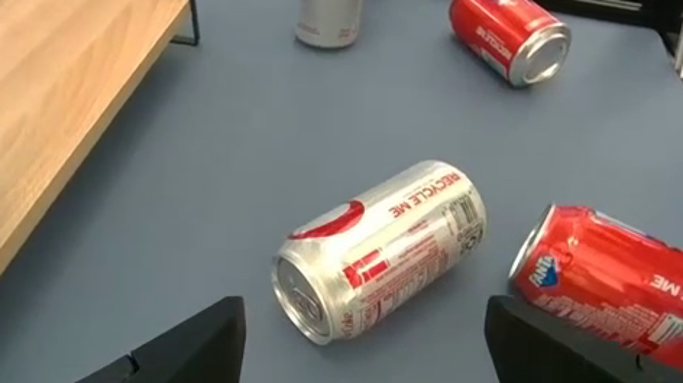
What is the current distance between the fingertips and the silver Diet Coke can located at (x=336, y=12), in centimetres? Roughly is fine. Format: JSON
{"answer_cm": 39}

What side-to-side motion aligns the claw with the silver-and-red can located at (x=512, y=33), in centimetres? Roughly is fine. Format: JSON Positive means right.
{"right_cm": 16}

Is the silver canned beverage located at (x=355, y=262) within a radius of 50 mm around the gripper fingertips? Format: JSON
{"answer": false}

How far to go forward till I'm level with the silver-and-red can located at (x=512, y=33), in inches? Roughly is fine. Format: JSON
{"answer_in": 14}

